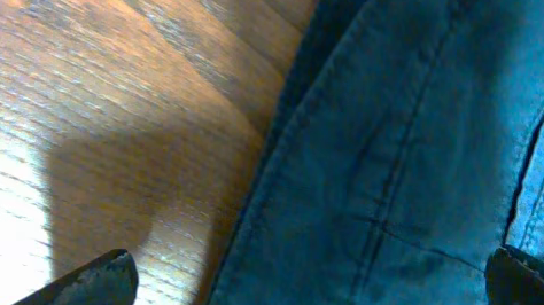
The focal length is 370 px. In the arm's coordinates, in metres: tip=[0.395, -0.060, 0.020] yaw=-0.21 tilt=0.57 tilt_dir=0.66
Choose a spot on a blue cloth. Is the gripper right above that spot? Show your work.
Blue cloth: pixel (474, 135)
Spot straight below the gripper: (274, 234)
Offset right in the picture ≈ 0.083 m
Offset up in the picture ≈ 0.032 m
Picture right, in the arm's axes = (cos(yaw), sin(yaw)) = (cos(-0.21), sin(-0.21)) = (0.978, -0.208)
Picture up, in the arm's axes = (-sin(yaw), cos(yaw)) = (0.208, 0.978)
Move = offset right × picture right + offset up × picture up = 0.083 × (0.978, -0.208) + 0.032 × (0.208, 0.978) = (0.088, 0.014) m
Target = tip + move = (0.395, -0.060) + (0.088, 0.014) = (0.483, -0.046) m
Distance to move = √(0.088² + 0.014²) = 0.089 m
Lined up (within 0.02 m)? 0.089 ≥ 0.02, so no
